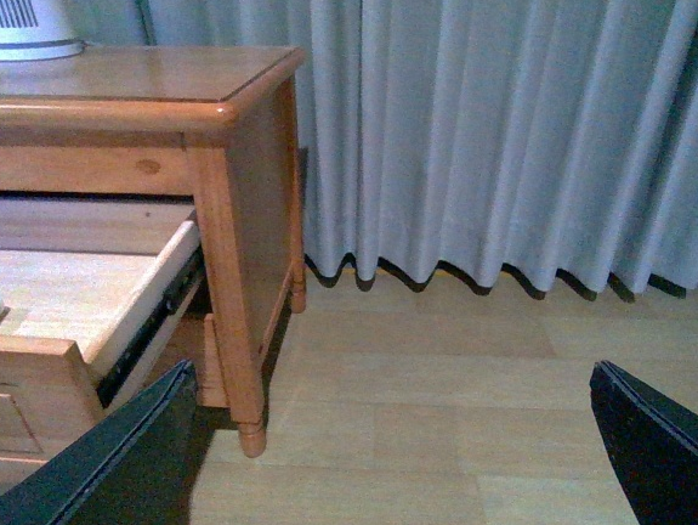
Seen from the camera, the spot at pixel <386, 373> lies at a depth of 865 mm.
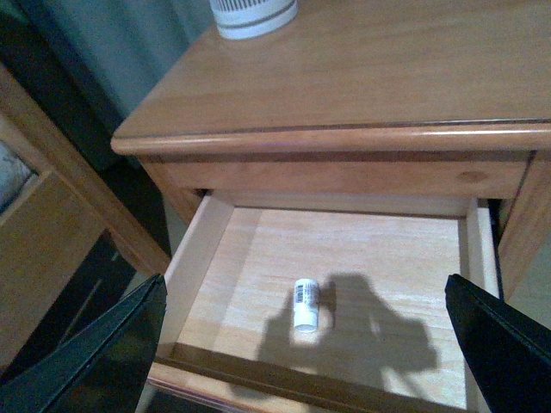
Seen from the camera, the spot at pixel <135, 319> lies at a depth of 81 mm.
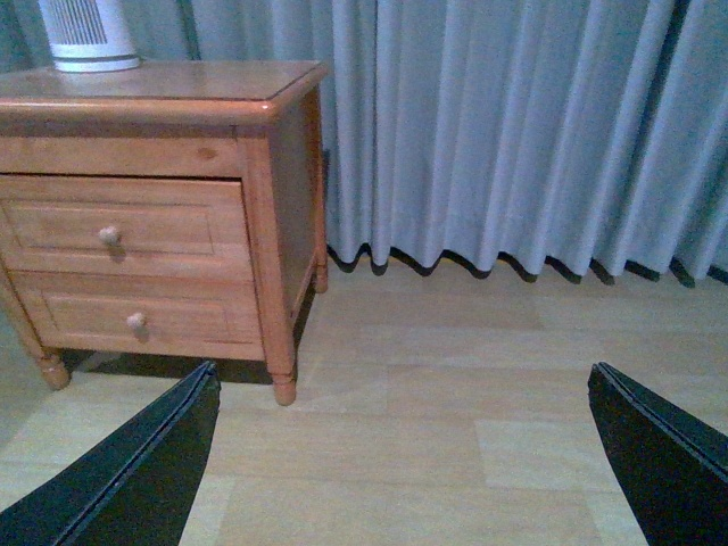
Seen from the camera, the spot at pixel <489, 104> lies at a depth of 882 mm.
